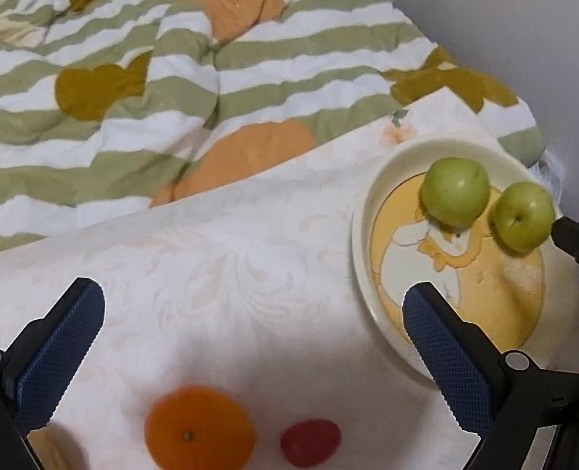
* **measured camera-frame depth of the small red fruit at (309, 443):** 18 cm
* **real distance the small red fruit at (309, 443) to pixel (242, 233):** 15 cm
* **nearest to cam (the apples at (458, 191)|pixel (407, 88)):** The apples at (458, 191)
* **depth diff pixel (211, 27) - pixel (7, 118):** 14 cm
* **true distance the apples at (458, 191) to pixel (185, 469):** 23 cm
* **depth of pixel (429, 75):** 51 cm
